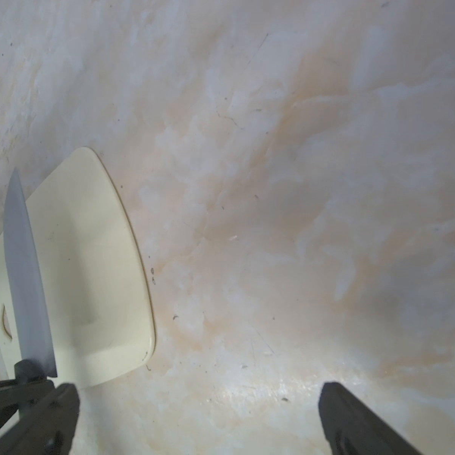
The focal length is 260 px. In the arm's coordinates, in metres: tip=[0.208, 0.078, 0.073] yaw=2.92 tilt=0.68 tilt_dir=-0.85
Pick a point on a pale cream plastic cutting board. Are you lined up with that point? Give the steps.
Pale cream plastic cutting board: pixel (92, 273)
Where the gripper would land, going straight down: (261, 320)
Error right in the image ≈ -0.151 m
Error up in the image ≈ 0.007 m
Image right, in the arm's axes = (cos(yaw), sin(yaw)) = (cos(2.92), sin(2.92)) = (-0.976, 0.220)
Image up, in the arm's axes = (-sin(yaw), cos(yaw)) = (-0.220, -0.976)
Move = error right · image right + error up · image up = -0.151 · (-0.976, 0.220) + 0.007 · (-0.220, -0.976) = (0.146, -0.040) m
Target = tip + move = (0.208, 0.078) + (0.146, -0.040) = (0.354, 0.038) m
Distance to move = √(0.146² + (-0.040)²) = 0.151 m
Lined up (within 0.02 m)? 0.151 ≥ 0.02, so no
